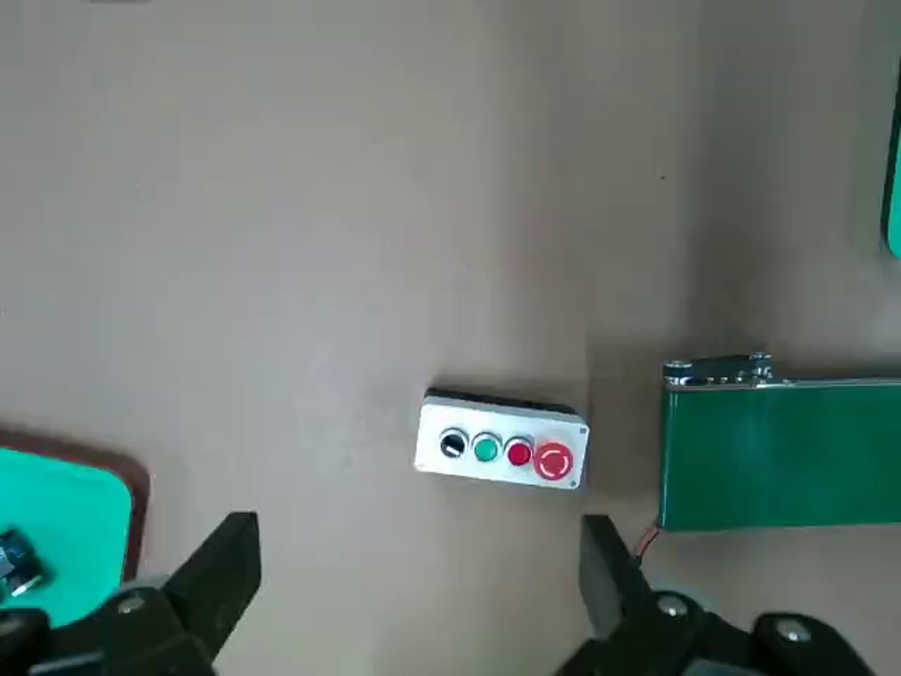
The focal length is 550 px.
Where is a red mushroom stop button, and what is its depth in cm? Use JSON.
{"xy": [552, 461], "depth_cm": 53.4}
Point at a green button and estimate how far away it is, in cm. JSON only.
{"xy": [486, 449], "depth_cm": 54.2}
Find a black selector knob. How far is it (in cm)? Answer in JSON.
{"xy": [452, 440], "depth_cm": 54.2}
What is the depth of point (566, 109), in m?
0.561
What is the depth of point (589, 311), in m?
0.597
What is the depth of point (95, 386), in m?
0.606
